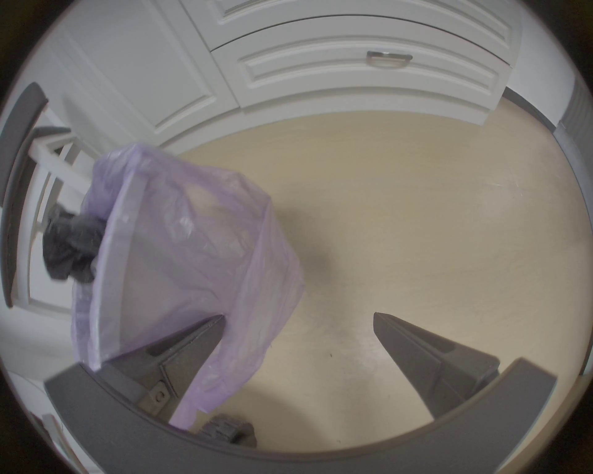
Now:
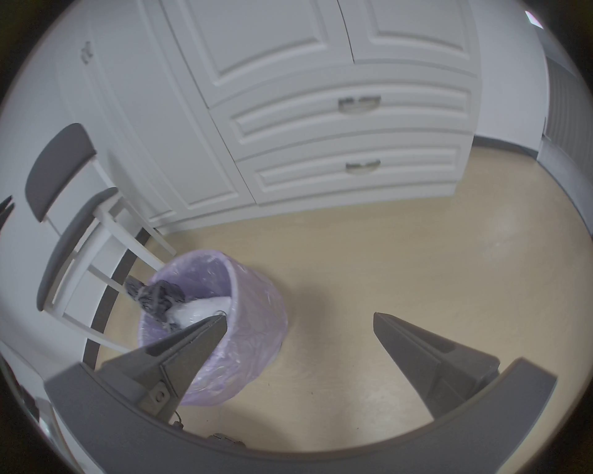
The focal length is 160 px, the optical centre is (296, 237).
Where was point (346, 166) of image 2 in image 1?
[368, 54]
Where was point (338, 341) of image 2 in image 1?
[366, 282]
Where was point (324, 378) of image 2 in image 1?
[347, 334]
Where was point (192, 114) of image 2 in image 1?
out of view
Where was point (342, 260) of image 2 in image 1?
[363, 172]
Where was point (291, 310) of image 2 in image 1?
[295, 240]
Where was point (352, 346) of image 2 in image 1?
[385, 288]
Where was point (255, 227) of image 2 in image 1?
[240, 141]
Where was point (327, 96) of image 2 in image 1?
out of view
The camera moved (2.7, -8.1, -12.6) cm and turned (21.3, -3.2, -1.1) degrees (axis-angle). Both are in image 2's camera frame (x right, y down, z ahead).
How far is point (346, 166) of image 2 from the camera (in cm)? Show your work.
In image 1: (368, 54)
Lens distortion: too large to triangulate
Depth: about 46.1 cm
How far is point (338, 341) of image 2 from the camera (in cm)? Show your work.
In image 1: (366, 282)
Lens distortion: too large to triangulate
Depth: about 31.8 cm
